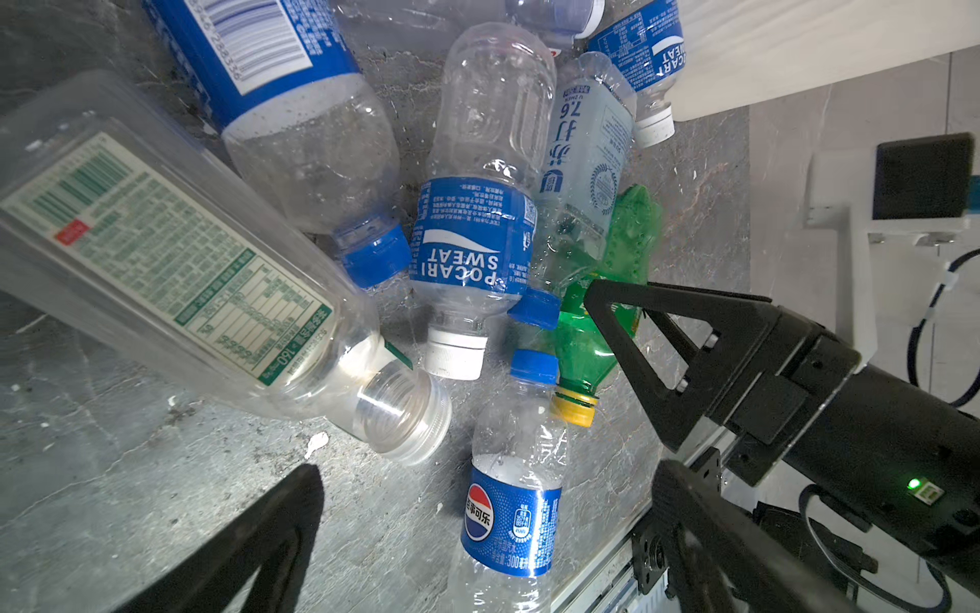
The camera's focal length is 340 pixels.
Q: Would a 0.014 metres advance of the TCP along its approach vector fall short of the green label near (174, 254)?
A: yes
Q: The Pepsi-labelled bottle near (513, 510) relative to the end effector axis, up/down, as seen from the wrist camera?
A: down by 0.10 metres
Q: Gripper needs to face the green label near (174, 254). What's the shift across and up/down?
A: left by 0.09 metres, up by 0.05 metres
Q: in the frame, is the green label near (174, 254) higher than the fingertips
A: yes
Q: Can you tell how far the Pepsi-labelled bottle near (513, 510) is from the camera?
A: 0.19 metres
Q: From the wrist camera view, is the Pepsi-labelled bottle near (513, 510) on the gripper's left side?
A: no
